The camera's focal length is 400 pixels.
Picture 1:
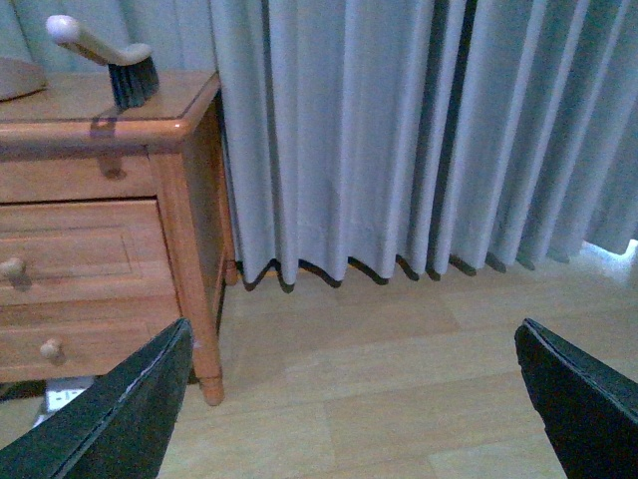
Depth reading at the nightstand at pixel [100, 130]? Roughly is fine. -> 442 millimeters
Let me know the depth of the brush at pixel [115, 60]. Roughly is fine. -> 483 millimeters
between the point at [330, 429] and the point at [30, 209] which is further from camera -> the point at [330, 429]
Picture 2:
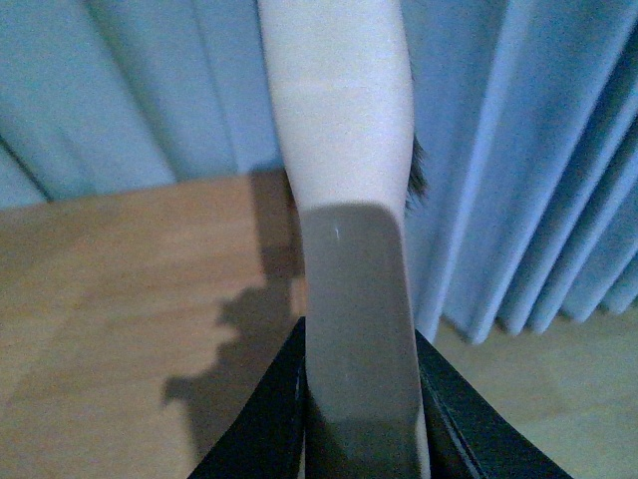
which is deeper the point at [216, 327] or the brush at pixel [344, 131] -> the point at [216, 327]
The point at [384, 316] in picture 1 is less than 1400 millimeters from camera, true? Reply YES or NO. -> YES
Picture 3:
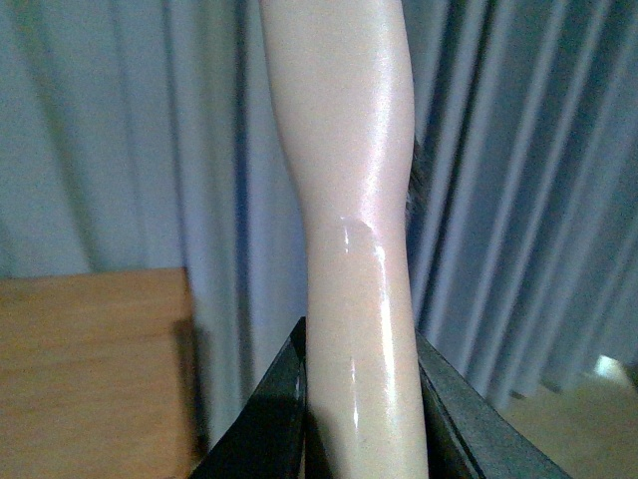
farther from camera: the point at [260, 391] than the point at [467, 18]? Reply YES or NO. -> NO
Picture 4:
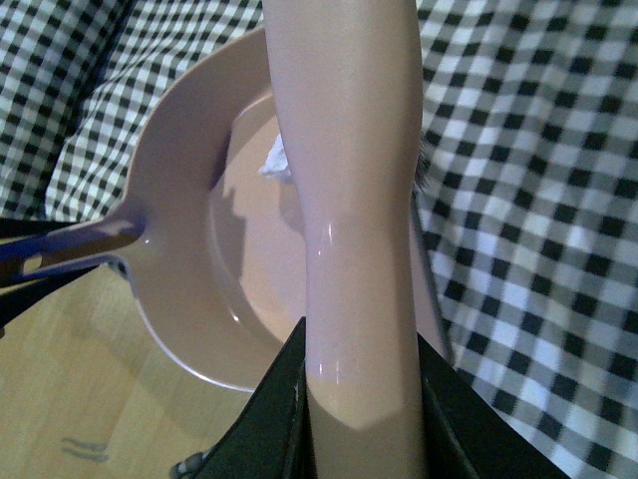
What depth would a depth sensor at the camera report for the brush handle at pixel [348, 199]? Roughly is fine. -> 84 millimeters
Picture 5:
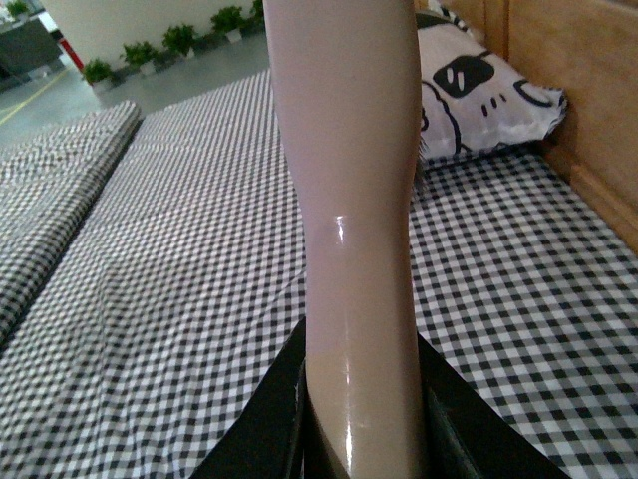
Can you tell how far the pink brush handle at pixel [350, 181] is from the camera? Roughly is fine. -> 88 millimeters
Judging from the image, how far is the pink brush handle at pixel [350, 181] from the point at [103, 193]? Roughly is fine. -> 1189 millimeters
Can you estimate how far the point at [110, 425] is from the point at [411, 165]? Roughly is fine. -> 596 millimeters
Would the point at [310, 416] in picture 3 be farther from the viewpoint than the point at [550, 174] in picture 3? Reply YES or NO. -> NO
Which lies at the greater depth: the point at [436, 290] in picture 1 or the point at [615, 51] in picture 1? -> the point at [436, 290] in picture 1
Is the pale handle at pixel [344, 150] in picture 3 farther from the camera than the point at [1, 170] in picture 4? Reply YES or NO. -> NO
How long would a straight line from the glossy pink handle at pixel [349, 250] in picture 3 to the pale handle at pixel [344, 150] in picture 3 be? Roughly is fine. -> 23 millimeters
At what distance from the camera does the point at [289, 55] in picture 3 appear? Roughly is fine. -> 94 millimeters
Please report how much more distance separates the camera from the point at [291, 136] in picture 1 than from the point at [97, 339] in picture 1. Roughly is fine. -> 190 millimeters
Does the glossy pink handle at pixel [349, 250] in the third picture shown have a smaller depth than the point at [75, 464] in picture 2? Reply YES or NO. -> YES
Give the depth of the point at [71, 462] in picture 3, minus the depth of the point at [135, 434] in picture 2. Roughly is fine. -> 61 millimeters
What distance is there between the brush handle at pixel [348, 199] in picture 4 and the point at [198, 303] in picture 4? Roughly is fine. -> 194 millimeters
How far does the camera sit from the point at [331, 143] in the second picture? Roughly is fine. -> 91 millimeters
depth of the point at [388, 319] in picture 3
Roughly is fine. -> 77 millimeters
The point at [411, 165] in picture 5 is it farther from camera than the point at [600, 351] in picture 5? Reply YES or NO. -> NO
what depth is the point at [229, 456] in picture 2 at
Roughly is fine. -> 61 millimeters
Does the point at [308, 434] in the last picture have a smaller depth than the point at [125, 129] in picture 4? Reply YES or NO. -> YES
